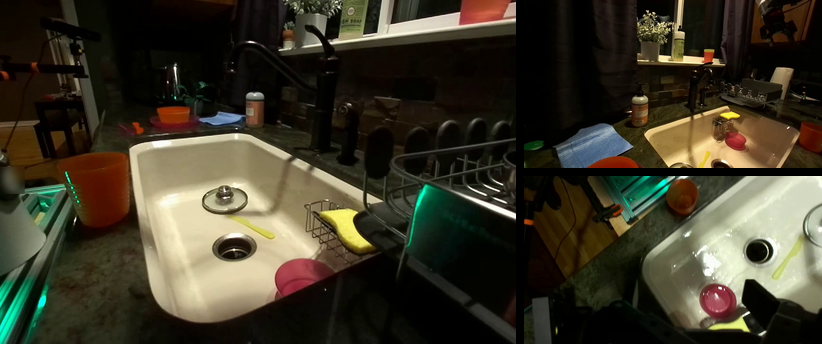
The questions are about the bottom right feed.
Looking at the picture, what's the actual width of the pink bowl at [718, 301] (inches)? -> about 5 inches
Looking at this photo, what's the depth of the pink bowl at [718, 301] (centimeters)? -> about 73 centimeters
